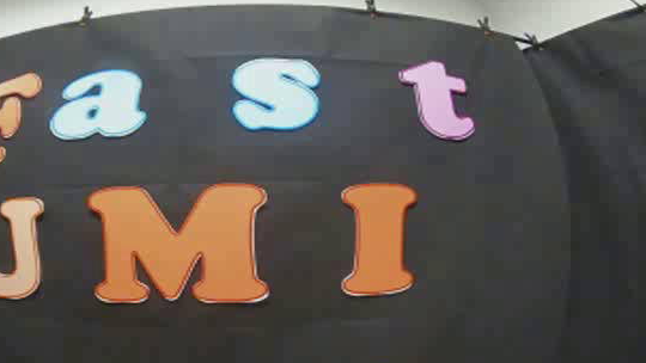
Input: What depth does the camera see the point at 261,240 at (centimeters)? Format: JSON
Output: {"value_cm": 81.8}
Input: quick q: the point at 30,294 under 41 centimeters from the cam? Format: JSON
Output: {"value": false}
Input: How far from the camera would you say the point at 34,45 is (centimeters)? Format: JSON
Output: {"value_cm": 81.4}
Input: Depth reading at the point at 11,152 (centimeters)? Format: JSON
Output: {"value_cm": 74.8}
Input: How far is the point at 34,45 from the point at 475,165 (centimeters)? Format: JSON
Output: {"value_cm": 124.0}
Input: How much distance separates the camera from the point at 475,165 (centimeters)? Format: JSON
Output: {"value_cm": 95.7}
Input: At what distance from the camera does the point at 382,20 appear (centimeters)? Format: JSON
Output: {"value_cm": 100.5}
